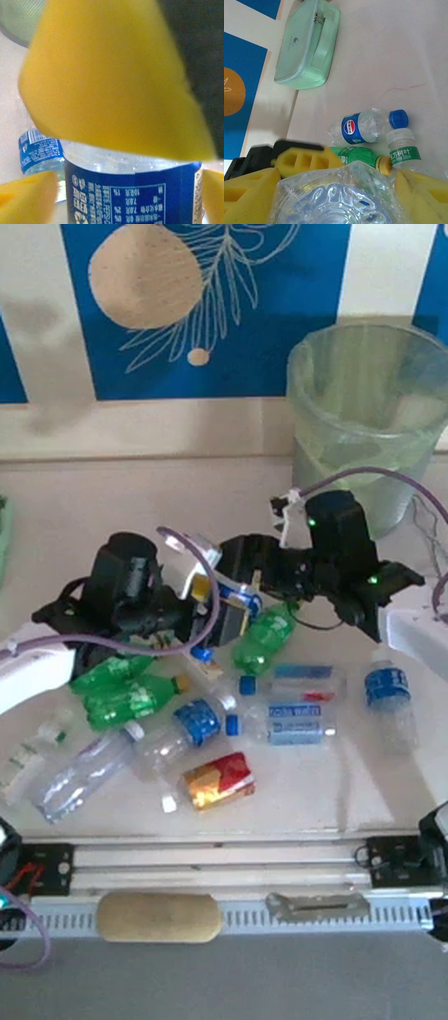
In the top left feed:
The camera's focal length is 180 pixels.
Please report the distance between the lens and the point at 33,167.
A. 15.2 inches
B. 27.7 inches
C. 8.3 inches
C
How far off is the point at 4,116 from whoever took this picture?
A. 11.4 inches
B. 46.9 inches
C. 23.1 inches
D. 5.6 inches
A
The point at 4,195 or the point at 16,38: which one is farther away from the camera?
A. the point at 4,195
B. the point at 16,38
B
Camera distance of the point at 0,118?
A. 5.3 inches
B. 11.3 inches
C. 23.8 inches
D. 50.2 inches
B
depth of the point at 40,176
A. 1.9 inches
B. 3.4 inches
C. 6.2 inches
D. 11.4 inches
B
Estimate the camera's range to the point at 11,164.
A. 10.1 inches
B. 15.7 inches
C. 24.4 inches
A
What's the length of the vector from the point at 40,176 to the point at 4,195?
0.7 inches
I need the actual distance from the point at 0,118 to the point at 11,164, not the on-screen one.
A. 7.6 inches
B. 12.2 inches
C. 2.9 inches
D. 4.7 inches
C
